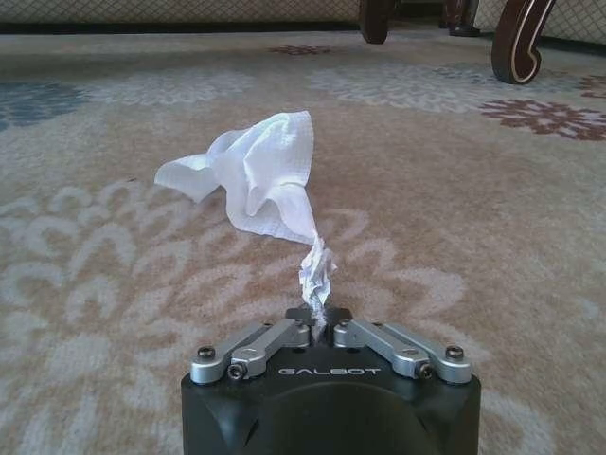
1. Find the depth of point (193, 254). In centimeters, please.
26.5
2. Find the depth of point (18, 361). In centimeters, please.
18.7
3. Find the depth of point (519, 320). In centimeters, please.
21.5
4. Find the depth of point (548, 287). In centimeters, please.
23.9
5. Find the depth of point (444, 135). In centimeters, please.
49.1
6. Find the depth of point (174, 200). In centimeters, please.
33.0
